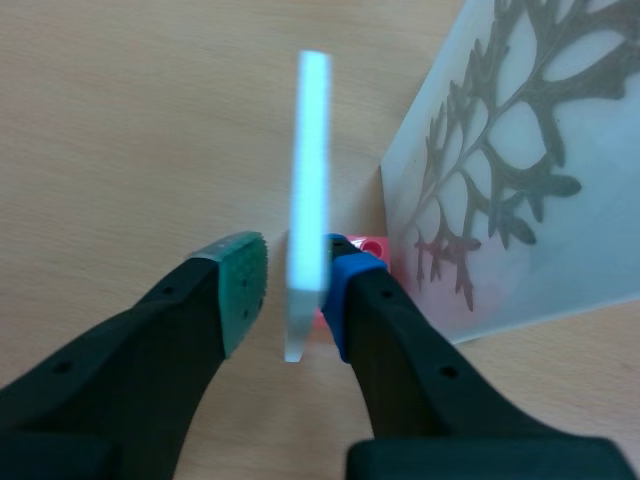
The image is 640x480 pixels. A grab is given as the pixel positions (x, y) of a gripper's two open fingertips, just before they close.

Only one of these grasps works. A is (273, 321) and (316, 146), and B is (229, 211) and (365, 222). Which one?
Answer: B

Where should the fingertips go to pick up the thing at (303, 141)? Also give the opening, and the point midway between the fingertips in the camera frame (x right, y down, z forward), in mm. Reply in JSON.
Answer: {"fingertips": [[243, 221], [349, 228]], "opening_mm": 27, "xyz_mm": [-7, -3, 100]}

